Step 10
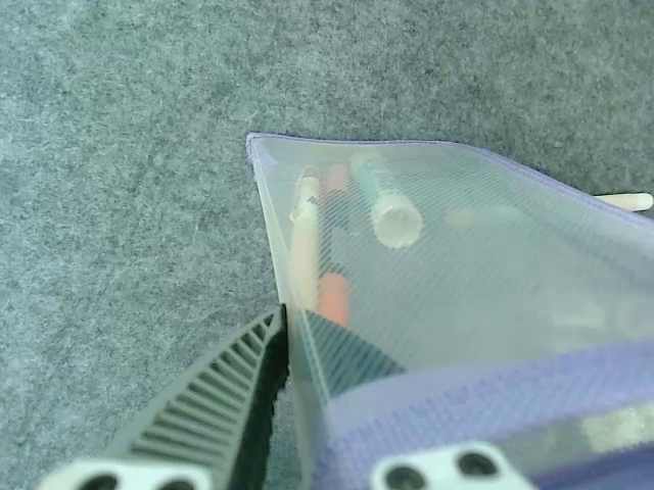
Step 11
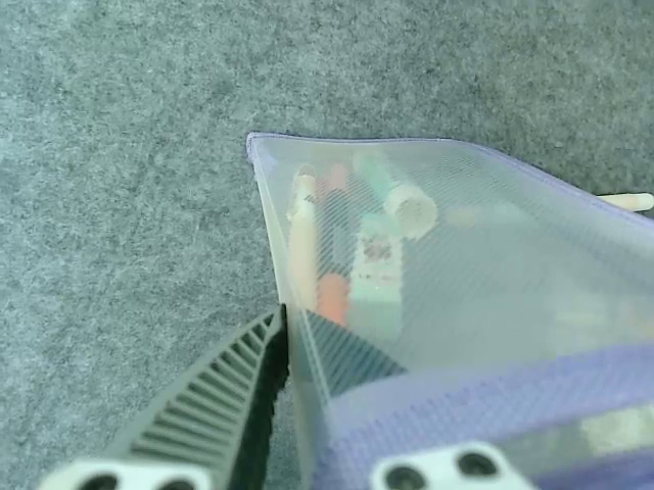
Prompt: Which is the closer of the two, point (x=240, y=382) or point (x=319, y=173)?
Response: Point (x=240, y=382).

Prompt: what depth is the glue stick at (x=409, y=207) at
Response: 21.9 cm.

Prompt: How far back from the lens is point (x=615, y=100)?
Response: 29.2 cm.

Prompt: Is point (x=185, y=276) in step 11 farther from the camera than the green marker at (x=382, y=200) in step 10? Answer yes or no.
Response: Yes.

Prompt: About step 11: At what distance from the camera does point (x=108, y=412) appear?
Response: 25.0 cm.

